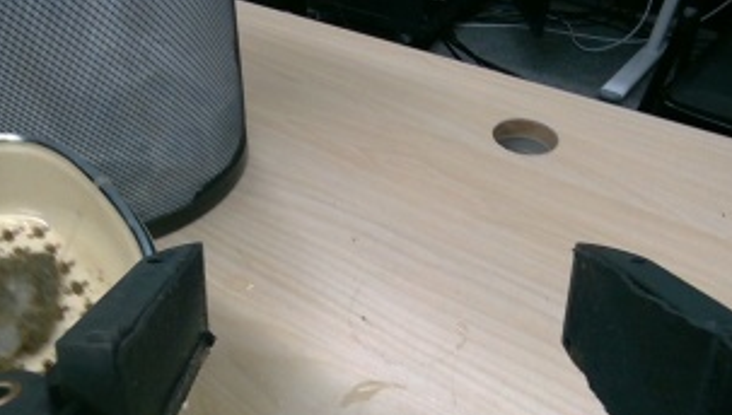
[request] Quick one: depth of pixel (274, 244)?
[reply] about 33.1 cm
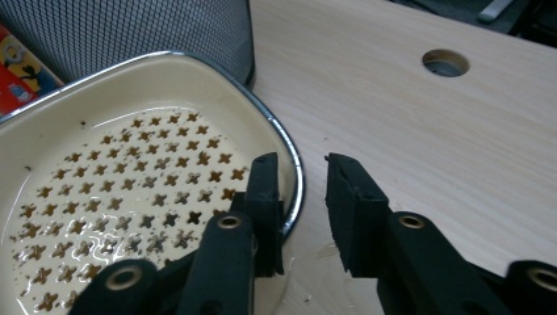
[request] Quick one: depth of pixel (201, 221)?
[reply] about 11.7 cm
